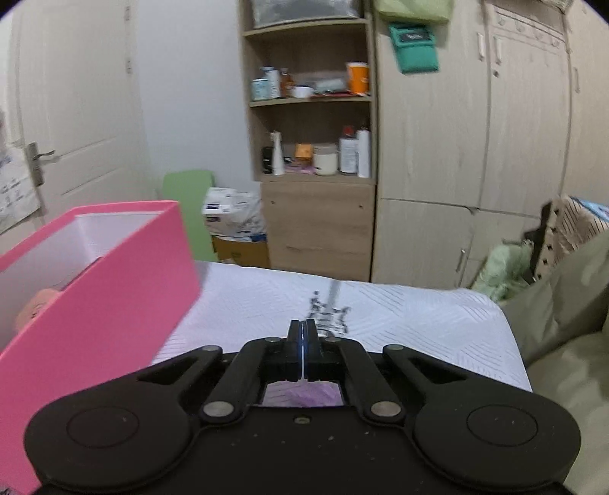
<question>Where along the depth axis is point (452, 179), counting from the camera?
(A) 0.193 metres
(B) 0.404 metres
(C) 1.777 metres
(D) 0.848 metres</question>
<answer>D</answer>
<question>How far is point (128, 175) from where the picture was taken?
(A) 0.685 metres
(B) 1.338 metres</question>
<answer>B</answer>
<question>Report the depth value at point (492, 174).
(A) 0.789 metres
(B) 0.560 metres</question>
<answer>A</answer>
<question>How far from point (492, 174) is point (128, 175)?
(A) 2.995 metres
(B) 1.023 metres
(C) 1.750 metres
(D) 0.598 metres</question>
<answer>C</answer>
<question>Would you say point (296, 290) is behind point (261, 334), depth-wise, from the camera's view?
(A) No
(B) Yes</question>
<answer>B</answer>
